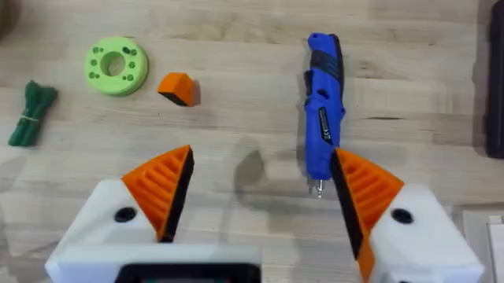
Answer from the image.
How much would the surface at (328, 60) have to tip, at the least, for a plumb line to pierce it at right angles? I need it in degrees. 4
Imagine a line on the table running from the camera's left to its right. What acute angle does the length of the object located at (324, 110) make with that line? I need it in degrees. 88
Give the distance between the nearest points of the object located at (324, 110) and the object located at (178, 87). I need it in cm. 15.8
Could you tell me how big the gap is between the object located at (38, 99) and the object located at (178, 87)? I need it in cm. 18.6
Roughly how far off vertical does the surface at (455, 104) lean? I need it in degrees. 90
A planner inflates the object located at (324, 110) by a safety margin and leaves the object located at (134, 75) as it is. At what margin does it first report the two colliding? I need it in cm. 23.0
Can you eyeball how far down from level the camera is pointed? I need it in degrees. 85
